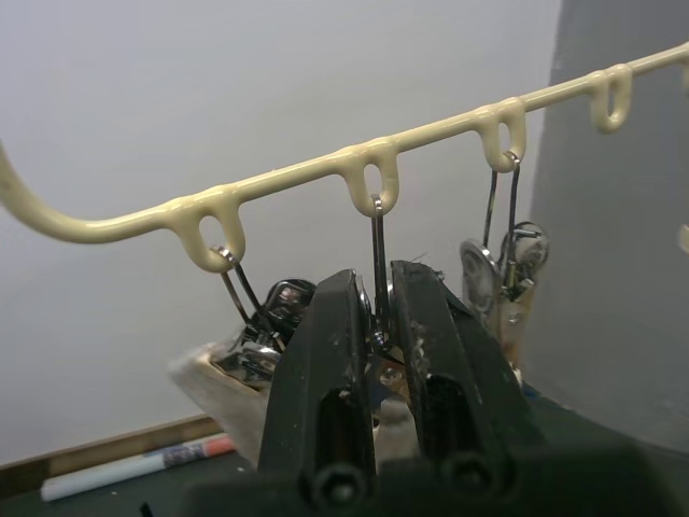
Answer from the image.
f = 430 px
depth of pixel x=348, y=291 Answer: 0.093 m.
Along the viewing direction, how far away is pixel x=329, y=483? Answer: 0.051 m.
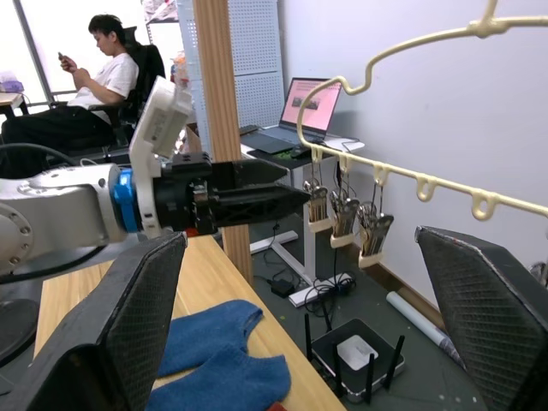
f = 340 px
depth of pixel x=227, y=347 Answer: 0.404 m.
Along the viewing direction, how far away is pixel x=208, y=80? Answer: 0.494 m.
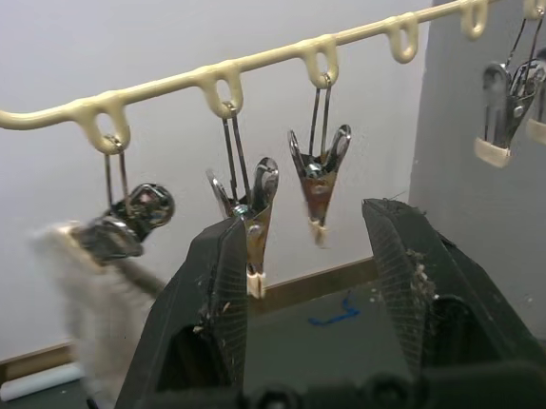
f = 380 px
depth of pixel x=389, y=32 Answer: 0.213 m.
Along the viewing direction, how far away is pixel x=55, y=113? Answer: 0.153 m.
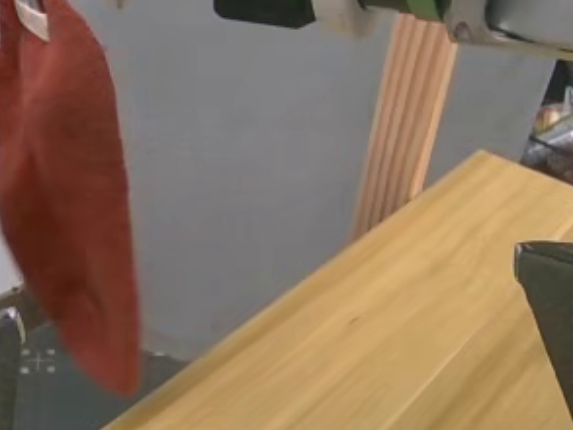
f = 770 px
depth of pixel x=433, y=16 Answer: 0.238 m.
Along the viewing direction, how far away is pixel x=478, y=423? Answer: 0.433 m.
